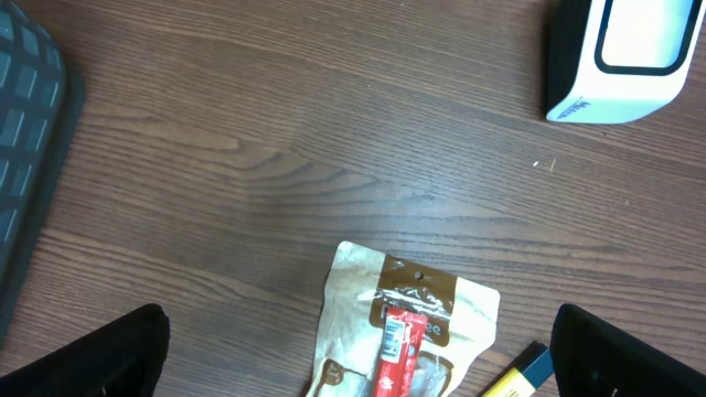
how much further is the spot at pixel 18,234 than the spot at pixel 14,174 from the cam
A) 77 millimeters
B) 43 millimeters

B) 43 millimeters

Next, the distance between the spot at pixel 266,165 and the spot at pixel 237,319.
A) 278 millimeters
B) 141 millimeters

B) 141 millimeters

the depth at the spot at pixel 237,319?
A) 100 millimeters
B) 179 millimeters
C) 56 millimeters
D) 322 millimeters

D) 322 millimeters

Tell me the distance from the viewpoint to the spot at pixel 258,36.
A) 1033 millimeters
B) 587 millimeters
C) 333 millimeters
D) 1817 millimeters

C) 333 millimeters

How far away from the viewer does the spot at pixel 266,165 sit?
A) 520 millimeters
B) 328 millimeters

B) 328 millimeters

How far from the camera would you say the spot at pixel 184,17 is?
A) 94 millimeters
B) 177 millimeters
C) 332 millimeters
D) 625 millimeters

C) 332 millimeters

